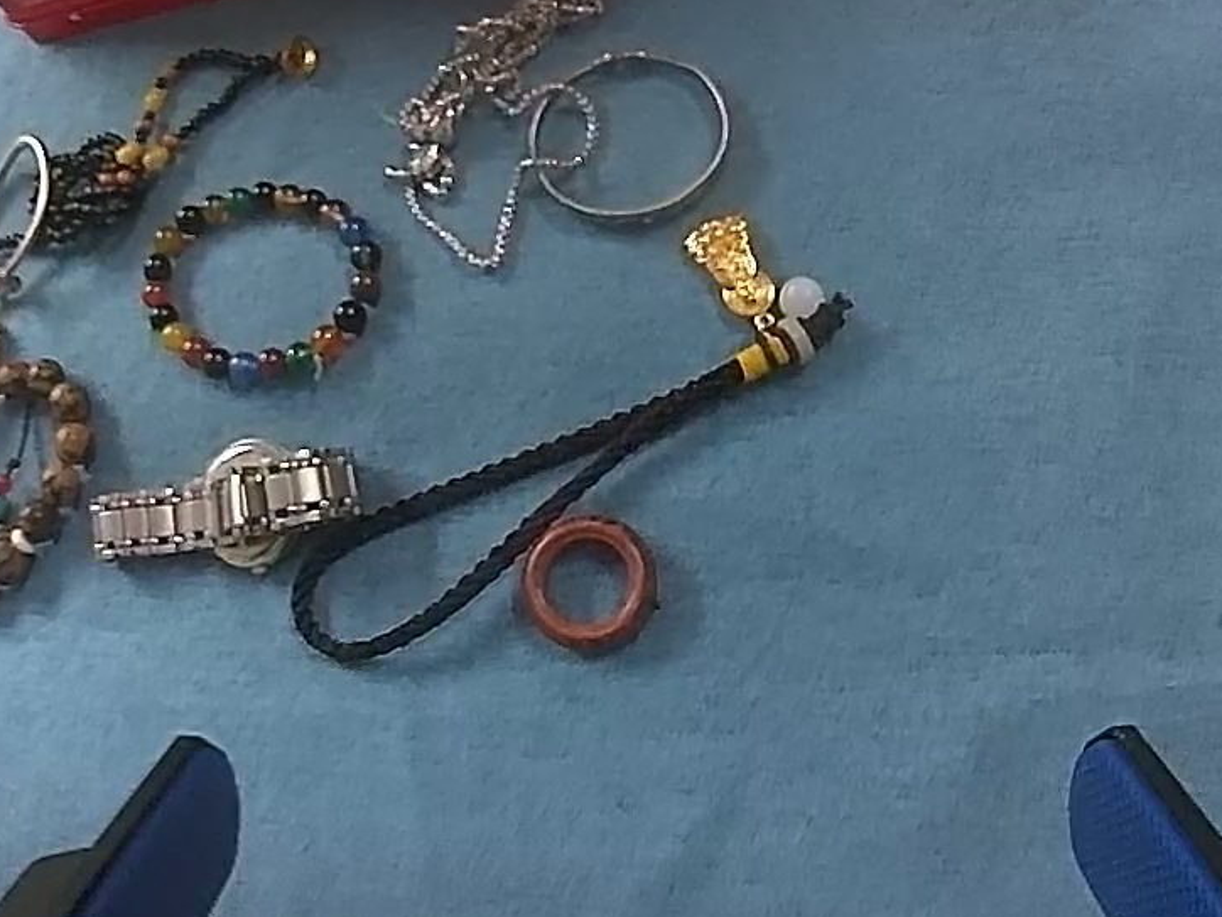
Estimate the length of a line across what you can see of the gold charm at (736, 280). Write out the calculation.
True size ≈ 2.5 cm
Edge pixels: (709, 221), (754, 318)
Size in pixels = √((754 - 709)² + (318 - 221)²) = 107 px
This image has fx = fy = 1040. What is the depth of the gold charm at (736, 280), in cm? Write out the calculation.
Distance = focal length · true size / size in pixels = 1040 · 2.5 / 107 = 24.3 cm
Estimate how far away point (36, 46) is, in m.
0.28
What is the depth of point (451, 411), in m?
0.24
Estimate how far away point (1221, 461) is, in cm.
21.3
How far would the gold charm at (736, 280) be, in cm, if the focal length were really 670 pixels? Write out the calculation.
Distance = focal length · true size / size in pixels = 670 · 2.5 / 107 = 15.7 cm
